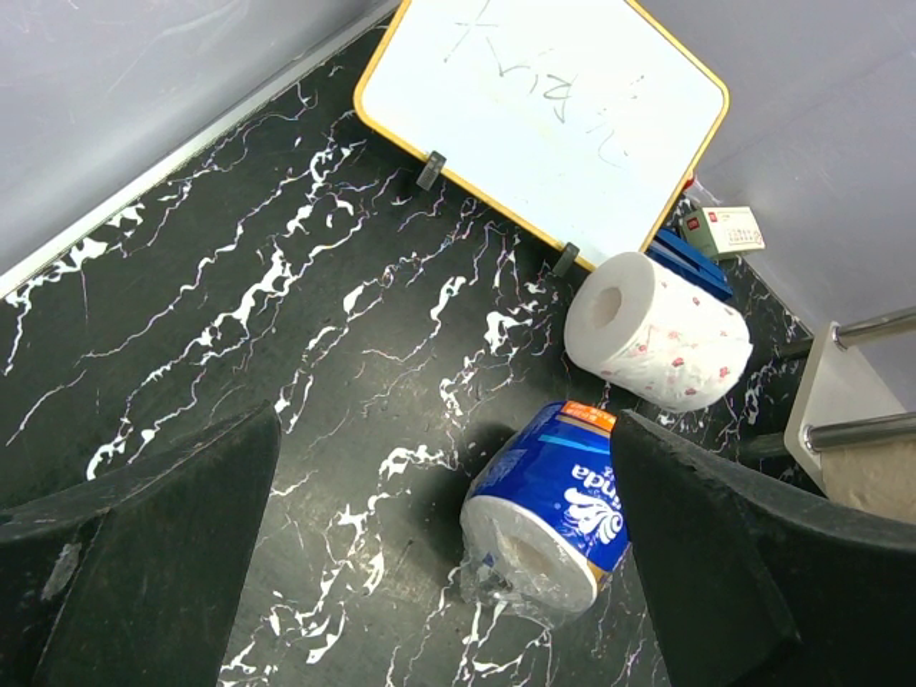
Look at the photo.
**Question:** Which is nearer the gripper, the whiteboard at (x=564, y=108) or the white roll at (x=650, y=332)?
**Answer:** The white roll.

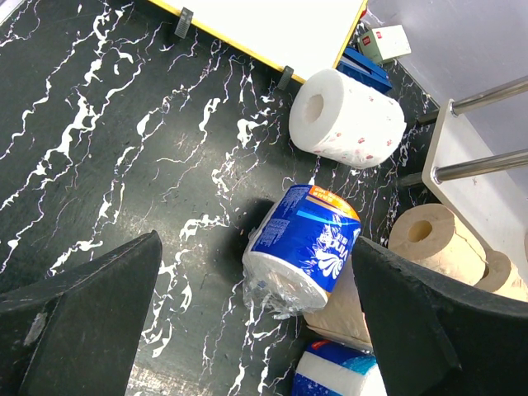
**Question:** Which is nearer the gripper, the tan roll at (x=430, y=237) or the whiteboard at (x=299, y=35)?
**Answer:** The whiteboard.

